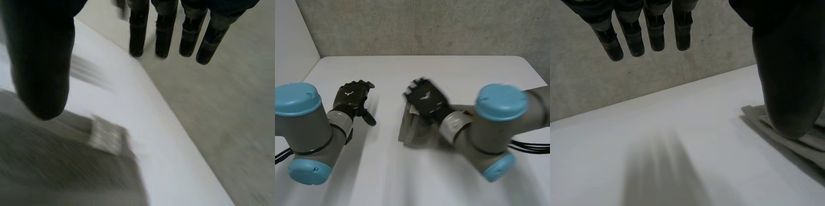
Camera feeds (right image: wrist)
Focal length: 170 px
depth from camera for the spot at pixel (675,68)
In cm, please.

Roughly 67.6 cm.

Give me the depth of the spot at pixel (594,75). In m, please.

About 0.599 m from the camera.

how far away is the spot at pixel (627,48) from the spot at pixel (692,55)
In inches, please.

They're about 9.8 in apart.

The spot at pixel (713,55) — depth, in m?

Close to 0.706 m.

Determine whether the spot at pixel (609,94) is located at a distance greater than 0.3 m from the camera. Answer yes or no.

yes

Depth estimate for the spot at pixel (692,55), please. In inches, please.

The spot at pixel (692,55) sits about 26.8 in away.

